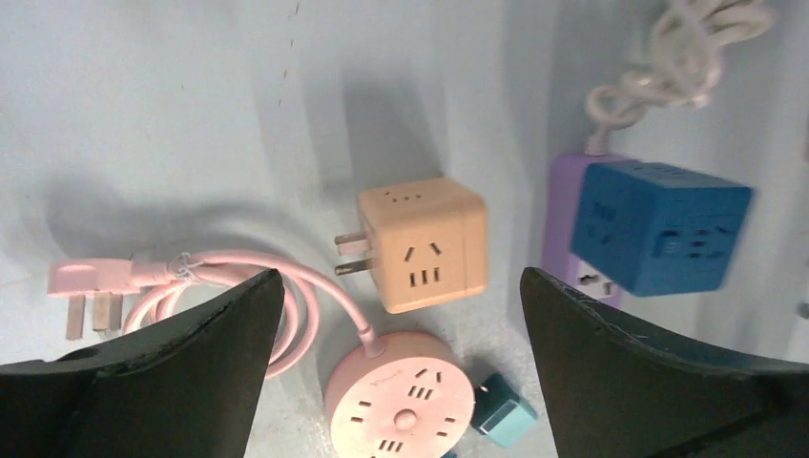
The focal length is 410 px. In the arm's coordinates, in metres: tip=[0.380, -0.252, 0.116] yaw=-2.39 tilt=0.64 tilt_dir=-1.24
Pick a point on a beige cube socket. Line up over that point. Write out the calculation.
Beige cube socket: at (423, 238)
Spot straight below the gripper: (368, 232)
Offset right in the image ≈ 0.026 m
Offset up in the image ≈ -0.002 m
Image right, in the arm's axes = (cos(yaw), sin(yaw)) = (cos(-2.39), sin(-2.39)) = (-0.731, -0.683)
Image up, in the arm's axes = (-sin(yaw), cos(yaw)) = (0.683, -0.731)
Move = offset right × image right + offset up × image up = 0.026 × (-0.731, -0.683) + (-0.002) × (0.683, -0.731) = (-0.020, -0.016) m
Target = tip + move = (0.380, -0.252) + (-0.020, -0.016) = (0.360, -0.268) m
Distance to move = √((-0.020)² + (-0.016)²) = 0.026 m
Already lined up (within 0.02 m)? 0.026 ≥ 0.02, so no
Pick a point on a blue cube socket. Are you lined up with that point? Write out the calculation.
Blue cube socket: at (661, 212)
Spot straight below the gripper: (368, 232)
Offset right in the image ≈ 0.134 m
Offset up in the image ≈ 0.012 m
Image right, in the arm's axes = (cos(yaw), sin(yaw)) = (cos(-2.39), sin(-2.39)) = (-0.731, -0.683)
Image up, in the arm's axes = (-sin(yaw), cos(yaw)) = (0.683, -0.731)
Move = offset right × image right + offset up × image up = 0.134 × (-0.731, -0.683) + 0.012 × (0.683, -0.731) = (-0.090, -0.100) m
Target = tip + move = (0.380, -0.252) + (-0.090, -0.100) = (0.290, -0.352) m
Distance to move = √((-0.090)² + (-0.100)²) = 0.135 m
Lined up (within 0.02 m)? 0.135 ≥ 0.02, so no
